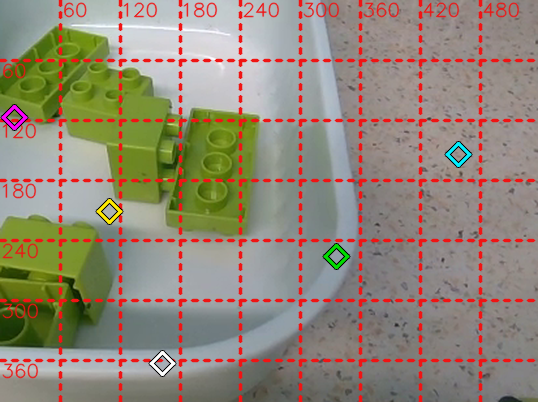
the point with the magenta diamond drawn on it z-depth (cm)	24
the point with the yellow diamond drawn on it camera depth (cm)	21
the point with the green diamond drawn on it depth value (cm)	13
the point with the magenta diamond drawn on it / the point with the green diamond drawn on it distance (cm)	19
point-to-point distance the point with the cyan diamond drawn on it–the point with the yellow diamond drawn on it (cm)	17
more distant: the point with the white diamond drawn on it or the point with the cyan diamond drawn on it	point with the cyan diamond drawn on it
